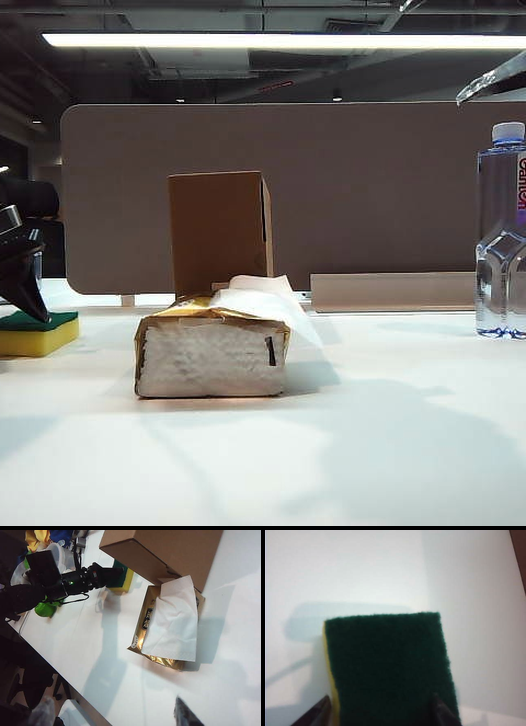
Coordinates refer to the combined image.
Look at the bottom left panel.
In this image, the depth of the sponge @ column 121, row 581 is roughly 0.48 m.
Lining the jaws up with the cardboard box @ column 163, row 550 requires a translation of 0.05 m to the right and 0.04 m up.
Measured against the claw, the tissue pack @ column 171, row 628 lies right.
Along the tool axis, the cardboard box @ column 163, row 550 sits beyond the tool tip by 0.21 m.
The estimated depth of the tissue pack @ column 171, row 628 from the camera is 0.29 m.
